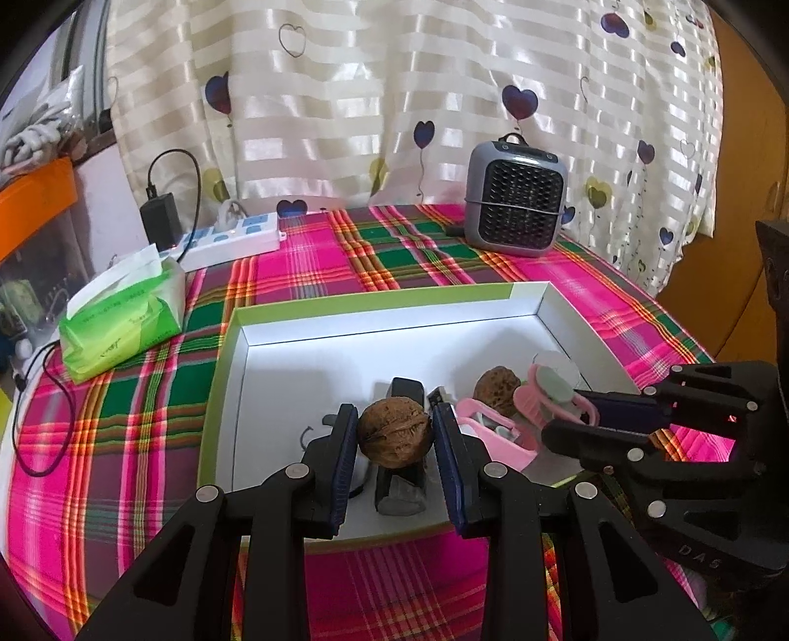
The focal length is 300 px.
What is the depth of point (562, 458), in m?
0.147
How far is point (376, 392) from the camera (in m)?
0.181
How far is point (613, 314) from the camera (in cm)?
25.8
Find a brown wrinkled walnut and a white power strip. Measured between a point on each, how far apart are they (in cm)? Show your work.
Brown wrinkled walnut: pixel (393, 432), depth: about 10.5 cm
White power strip: pixel (256, 234), depth: about 30.7 cm
Offset in the image plane: about 21.6 cm
Depth offset = 30.7 - 10.5 = 20.2 cm
Straight-line distance = sqrt(offset in the image plane^2 + depth offset^2) = sqrt(21.6^2 + 20.2^2) = 29.6 cm
